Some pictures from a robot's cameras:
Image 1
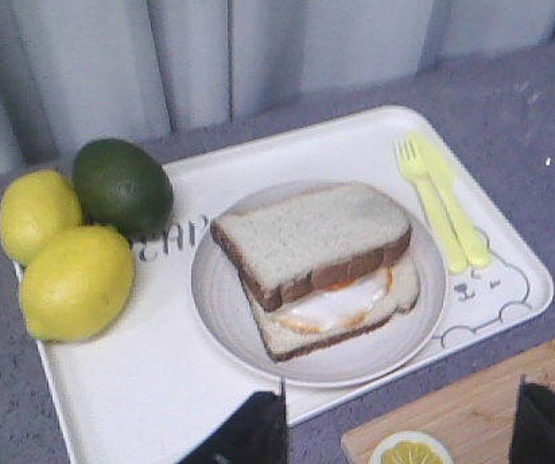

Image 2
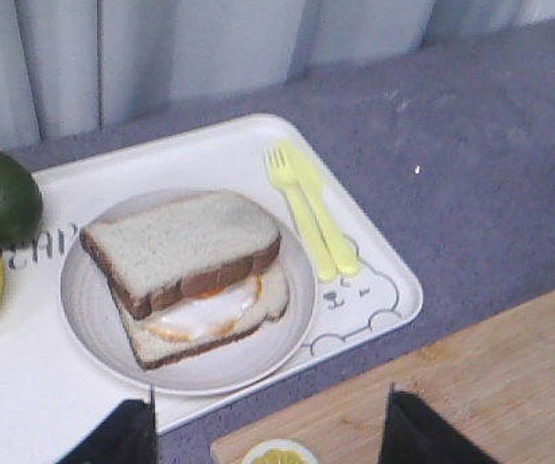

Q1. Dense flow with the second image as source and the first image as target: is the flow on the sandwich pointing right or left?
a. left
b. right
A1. b. right

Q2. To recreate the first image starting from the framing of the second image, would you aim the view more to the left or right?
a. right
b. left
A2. b. left

